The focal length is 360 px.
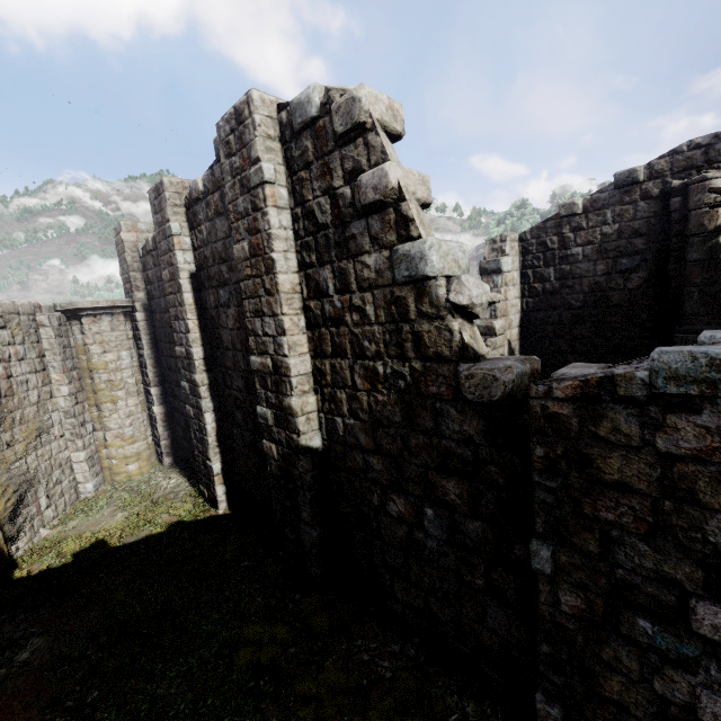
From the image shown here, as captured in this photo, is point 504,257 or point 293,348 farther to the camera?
point 504,257

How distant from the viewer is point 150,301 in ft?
40.4

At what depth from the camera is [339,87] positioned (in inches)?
184

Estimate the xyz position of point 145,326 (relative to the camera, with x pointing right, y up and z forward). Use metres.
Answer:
(-7.46, 1.19, 12.52)

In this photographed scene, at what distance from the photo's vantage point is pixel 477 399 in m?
3.94

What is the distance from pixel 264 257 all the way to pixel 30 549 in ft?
33.0

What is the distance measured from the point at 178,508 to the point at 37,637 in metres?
3.79

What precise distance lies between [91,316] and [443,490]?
41.0 feet

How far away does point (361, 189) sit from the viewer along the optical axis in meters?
4.55

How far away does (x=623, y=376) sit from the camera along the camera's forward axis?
264cm

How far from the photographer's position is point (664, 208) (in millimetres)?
9562

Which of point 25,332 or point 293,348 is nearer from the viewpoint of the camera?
point 293,348

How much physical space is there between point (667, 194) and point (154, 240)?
1432cm

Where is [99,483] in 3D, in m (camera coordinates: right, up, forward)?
(-8.70, -4.12, 12.03)

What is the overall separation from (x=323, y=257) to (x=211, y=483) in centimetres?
725

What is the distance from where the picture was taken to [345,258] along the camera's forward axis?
506 cm

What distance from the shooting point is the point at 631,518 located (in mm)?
2758

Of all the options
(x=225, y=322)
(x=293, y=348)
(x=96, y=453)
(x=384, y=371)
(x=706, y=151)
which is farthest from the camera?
(x=96, y=453)

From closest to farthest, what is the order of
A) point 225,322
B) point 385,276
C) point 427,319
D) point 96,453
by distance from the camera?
point 427,319, point 385,276, point 225,322, point 96,453

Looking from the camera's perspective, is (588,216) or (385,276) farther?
(588,216)

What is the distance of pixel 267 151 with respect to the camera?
215 inches

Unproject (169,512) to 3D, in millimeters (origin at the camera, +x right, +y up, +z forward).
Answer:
(-5181, -4111, 9781)

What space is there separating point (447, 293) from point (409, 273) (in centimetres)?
55
